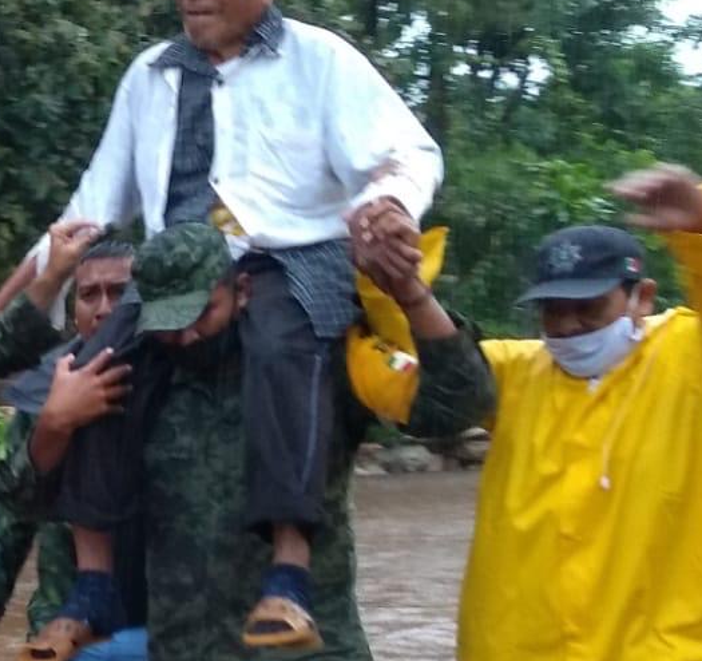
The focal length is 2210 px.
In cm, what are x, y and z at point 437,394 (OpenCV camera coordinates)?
(20, 15, 516)

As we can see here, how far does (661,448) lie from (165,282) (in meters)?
1.26

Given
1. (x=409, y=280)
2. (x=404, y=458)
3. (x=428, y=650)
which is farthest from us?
(x=404, y=458)

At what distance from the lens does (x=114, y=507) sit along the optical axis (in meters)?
5.35

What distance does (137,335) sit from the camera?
5.22 metres

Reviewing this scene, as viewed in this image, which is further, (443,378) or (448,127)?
(448,127)

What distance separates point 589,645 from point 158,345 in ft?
4.09

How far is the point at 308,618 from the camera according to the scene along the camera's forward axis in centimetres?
497

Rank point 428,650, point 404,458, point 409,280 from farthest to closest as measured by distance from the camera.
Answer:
point 404,458 → point 428,650 → point 409,280

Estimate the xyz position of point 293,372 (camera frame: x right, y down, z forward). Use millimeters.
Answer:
(-130, 95, 5010)

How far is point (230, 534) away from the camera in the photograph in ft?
17.4

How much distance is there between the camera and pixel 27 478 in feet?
18.3

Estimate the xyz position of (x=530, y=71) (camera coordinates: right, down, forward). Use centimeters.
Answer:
(227, -329, 2835)

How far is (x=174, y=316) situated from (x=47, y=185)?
12819 millimetres

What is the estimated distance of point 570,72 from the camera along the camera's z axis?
96.7ft

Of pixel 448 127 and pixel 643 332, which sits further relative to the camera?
pixel 448 127

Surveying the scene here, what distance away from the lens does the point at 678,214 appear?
15.6ft

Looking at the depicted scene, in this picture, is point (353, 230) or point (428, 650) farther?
point (428, 650)

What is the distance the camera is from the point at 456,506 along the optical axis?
59.1 feet

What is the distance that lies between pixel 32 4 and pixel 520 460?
12686 millimetres

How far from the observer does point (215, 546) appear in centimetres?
531

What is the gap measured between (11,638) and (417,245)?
536cm

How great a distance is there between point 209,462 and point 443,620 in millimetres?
5574
